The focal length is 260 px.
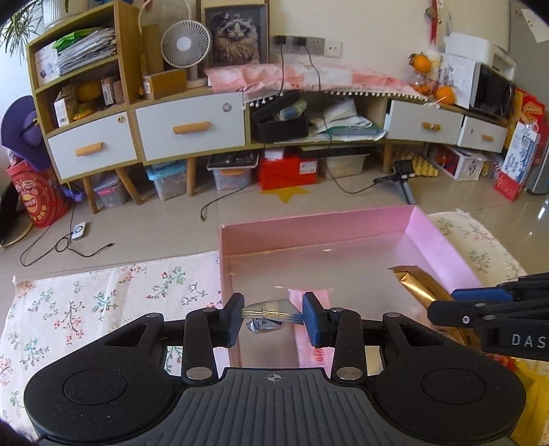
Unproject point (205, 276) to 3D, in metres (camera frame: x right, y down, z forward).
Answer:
(-0.079, 0.043, 0.277)

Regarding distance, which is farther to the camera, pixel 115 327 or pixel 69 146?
pixel 69 146

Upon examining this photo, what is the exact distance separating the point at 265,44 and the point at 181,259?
97.3cm

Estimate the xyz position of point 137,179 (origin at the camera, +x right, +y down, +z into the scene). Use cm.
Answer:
(-56.8, -23.5, 92.3)

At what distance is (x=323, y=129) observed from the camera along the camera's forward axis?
88.3 centimetres

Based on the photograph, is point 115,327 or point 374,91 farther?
point 374,91

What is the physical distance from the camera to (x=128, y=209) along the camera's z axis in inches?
36.28

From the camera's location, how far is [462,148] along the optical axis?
107.7 cm

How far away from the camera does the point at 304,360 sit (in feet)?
0.58

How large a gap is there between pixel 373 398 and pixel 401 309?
0.727ft

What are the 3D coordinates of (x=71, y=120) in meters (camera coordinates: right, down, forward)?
(-0.741, -0.423, 0.632)

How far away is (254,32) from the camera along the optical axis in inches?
30.90

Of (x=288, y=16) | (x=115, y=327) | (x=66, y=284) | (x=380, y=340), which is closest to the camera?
(x=380, y=340)

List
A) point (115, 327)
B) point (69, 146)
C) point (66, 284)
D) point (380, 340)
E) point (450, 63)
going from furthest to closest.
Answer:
point (450, 63)
point (69, 146)
point (66, 284)
point (115, 327)
point (380, 340)

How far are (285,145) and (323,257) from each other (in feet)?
2.33

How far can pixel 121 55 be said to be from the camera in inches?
21.24

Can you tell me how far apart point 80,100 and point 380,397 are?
3.797 ft

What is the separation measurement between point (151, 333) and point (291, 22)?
118.7 centimetres

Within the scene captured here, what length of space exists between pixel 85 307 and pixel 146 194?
0.84 meters

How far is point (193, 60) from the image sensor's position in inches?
27.98

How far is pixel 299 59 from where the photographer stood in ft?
2.97

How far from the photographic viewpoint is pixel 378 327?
0.09 m
